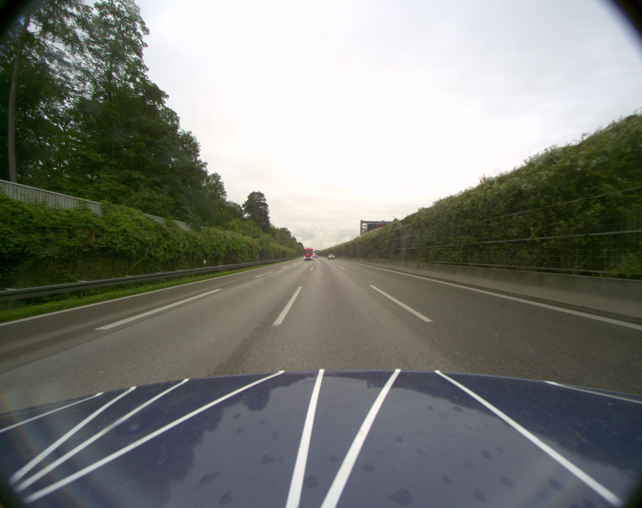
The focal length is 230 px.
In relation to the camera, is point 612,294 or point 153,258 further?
point 153,258

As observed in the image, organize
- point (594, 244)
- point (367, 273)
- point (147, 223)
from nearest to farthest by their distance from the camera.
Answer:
point (594, 244), point (147, 223), point (367, 273)

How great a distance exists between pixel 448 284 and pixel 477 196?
432 centimetres

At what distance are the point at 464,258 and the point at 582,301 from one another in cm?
609

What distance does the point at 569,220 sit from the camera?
268 inches

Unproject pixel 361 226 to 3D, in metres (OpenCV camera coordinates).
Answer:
(7.94, -6.01, 45.67)

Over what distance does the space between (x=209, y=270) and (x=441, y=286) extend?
16.4 meters

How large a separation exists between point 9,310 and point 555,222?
18.6 meters

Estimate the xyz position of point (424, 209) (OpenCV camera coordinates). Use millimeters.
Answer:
(7300, -3388, 16171)

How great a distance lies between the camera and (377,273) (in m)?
18.6

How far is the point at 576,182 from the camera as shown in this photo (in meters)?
6.52

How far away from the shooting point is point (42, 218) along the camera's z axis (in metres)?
8.39

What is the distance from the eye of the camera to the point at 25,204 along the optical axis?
28.1 ft

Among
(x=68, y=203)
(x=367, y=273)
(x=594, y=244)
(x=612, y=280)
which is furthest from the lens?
(x=367, y=273)

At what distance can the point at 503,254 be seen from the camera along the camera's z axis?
927 centimetres

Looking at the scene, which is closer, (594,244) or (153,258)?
(594,244)

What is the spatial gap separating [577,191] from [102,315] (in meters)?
14.6

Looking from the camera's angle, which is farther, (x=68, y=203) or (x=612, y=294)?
(x=68, y=203)

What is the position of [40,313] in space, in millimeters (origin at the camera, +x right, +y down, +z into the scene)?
(-8826, 1774, 7059)

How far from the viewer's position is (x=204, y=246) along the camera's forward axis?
65.4ft

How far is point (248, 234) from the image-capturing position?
36.0m

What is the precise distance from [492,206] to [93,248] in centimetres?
1786

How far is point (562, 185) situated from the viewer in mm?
6706
